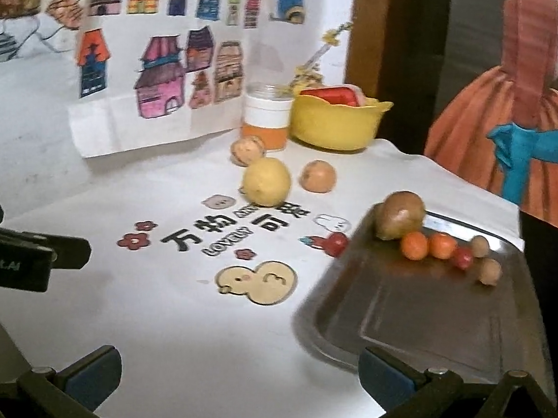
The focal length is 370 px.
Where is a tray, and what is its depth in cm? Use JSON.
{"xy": [425, 313], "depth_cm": 28.3}
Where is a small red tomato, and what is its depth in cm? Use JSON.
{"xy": [463, 257], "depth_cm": 33.1}
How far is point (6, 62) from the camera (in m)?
0.276
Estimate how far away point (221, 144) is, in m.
0.591
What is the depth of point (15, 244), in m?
0.134
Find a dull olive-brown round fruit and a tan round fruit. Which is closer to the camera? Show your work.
Dull olive-brown round fruit: at (401, 215), depth ≈ 35.6 cm
Tan round fruit: at (266, 177), depth ≈ 39.8 cm
Comparison: 35.6 < 39.8
Closer: dull olive-brown round fruit
